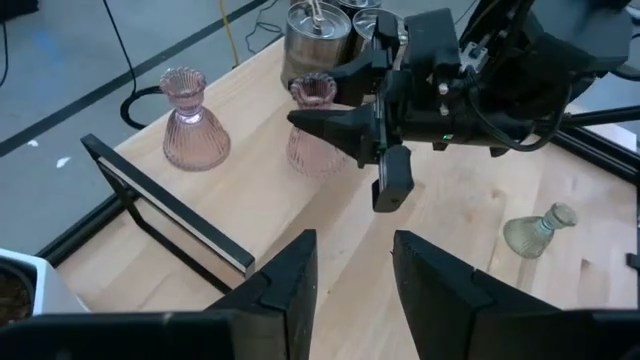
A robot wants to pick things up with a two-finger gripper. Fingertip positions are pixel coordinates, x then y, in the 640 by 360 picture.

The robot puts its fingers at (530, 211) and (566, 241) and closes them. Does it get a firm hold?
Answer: Yes

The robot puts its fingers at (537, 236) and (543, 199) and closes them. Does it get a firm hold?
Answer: Yes

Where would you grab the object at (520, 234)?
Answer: [[528, 204], [574, 239]]

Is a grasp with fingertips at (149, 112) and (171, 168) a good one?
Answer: No

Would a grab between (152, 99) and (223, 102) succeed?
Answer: Yes

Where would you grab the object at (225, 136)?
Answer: [[154, 116], [221, 107]]

